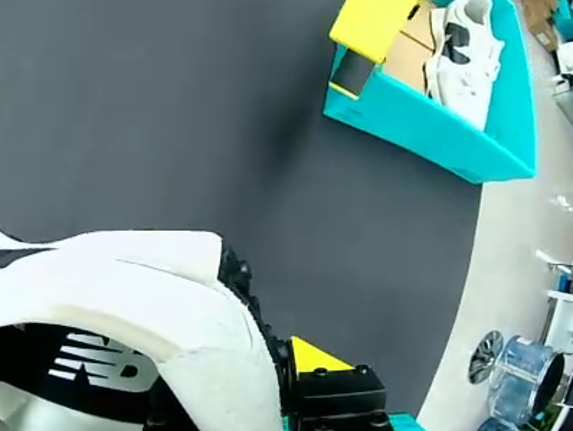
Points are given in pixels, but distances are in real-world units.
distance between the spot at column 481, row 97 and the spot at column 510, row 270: 1764 millimeters
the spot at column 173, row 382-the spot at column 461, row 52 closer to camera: the spot at column 173, row 382
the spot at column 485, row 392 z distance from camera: 1562 millimeters
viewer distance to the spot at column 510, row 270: 1576 millimeters
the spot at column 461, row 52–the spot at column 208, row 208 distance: 454 millimeters
